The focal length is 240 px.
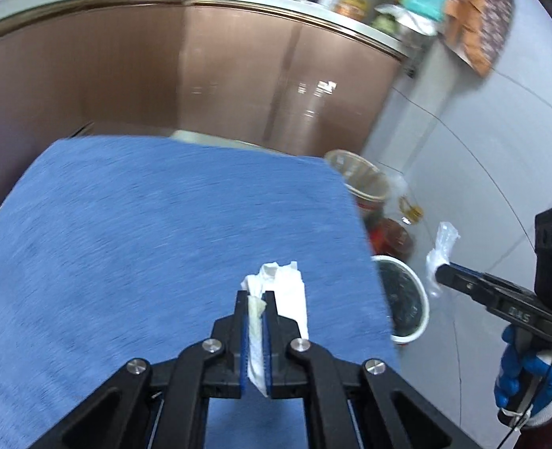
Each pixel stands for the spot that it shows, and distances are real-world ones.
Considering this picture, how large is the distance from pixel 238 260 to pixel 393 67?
1.011 metres

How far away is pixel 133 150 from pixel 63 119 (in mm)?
261

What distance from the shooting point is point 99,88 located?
431 mm

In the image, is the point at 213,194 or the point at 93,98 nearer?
the point at 213,194

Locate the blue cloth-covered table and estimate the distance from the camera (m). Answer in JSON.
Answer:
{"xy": [140, 244], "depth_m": 0.245}

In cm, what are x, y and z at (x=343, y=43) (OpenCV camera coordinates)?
(28.1, -71.0, 74.3)

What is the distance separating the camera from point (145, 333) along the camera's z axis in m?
0.187

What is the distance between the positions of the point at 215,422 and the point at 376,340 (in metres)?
0.192

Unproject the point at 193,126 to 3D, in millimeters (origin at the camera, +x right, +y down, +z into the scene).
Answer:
(-398, -487, 1086)

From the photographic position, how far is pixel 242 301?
0.350 feet

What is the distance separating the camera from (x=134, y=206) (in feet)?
0.901

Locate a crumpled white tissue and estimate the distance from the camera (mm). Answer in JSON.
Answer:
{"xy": [283, 288], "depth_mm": 131}

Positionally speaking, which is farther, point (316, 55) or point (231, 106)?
point (231, 106)

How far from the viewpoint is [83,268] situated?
7.99 inches

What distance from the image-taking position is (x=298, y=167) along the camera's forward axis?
16.29 inches

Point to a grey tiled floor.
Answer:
[477, 164]

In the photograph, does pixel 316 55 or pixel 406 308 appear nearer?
pixel 406 308

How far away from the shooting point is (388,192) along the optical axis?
32.11 inches

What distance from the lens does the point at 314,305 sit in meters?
0.254

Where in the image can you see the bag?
(439, 252)

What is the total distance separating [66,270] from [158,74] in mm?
823
